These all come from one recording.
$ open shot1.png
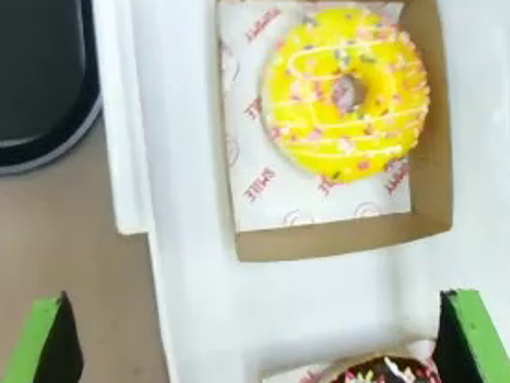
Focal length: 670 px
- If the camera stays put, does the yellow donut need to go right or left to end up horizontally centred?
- Left.
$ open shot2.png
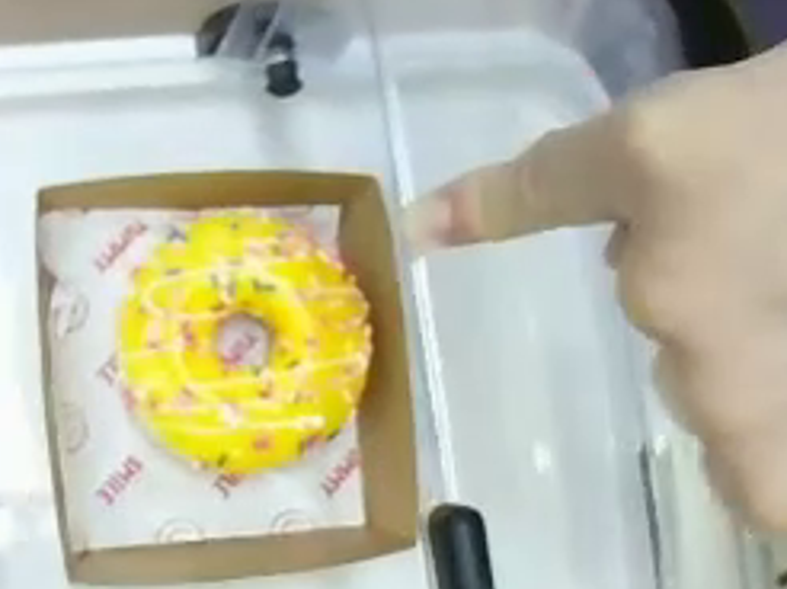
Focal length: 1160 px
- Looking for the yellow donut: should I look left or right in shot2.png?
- Left.
